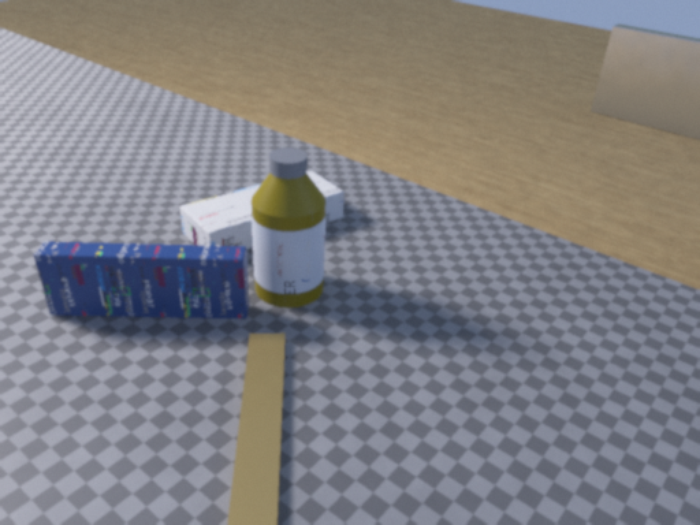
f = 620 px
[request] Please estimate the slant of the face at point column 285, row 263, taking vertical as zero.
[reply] Approximately 0°.
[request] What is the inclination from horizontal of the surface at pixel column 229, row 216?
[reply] Approximately 0°.
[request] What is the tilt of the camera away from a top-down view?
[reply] Approximately 57°.
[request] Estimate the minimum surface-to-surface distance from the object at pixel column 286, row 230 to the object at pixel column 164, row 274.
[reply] Approximately 0.5 inches.
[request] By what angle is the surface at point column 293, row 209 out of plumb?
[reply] Approximately 34°.
